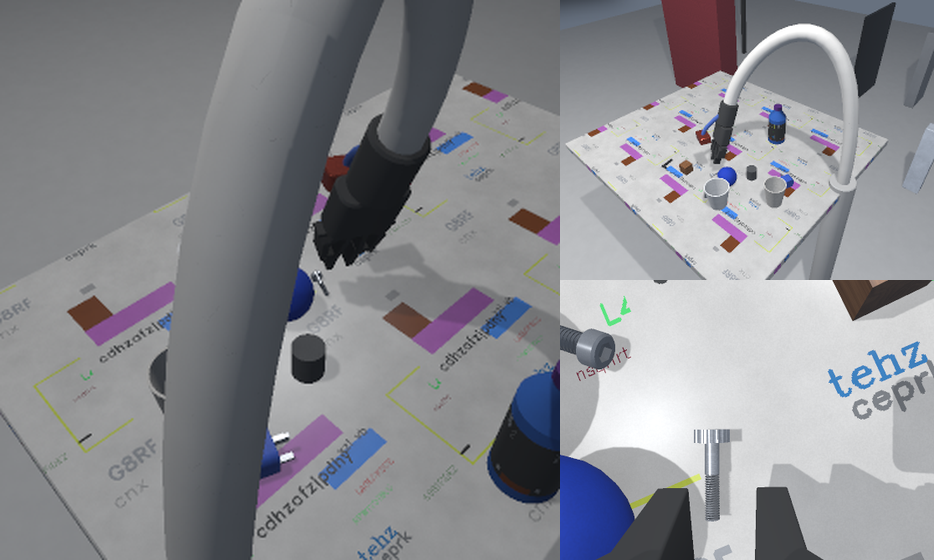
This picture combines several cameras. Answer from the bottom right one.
<question>What distance separates the bolt at 711,467 from the camera? Report lengths in cm. Use a full sentence.</question>
<answer>The photo places the bolt at 711,467 at a depth of 13.1 cm.</answer>
<question>So is the point at 670,360 further from the camera than 6.8 cm, would you say?</question>
<answer>Yes</answer>
<question>What is the true 3D distance from the bolt at 711,467 to the point at 803,464? Report lengths in cm. Use a full sentence.</question>
<answer>In the real scene, the bolt at 711,467 and the point at 803,464 are separated by 3.8 cm, point to point.</answer>
